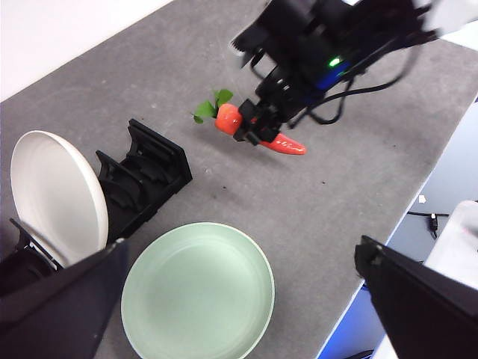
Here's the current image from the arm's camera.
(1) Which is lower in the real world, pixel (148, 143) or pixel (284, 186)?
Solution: Pixel (284, 186)
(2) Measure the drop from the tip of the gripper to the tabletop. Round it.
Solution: Approx. 14 inches
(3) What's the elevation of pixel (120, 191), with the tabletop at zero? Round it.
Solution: Approx. 1 inch
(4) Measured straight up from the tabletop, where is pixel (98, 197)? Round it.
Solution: Approx. 5 inches
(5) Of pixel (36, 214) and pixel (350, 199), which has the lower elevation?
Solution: Pixel (350, 199)
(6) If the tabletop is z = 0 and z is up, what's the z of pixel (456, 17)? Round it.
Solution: Approx. 11 inches
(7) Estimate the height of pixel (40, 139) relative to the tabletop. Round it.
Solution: Approx. 6 inches
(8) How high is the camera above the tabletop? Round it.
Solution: Approx. 18 inches
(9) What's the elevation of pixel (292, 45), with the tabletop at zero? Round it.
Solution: Approx. 10 inches
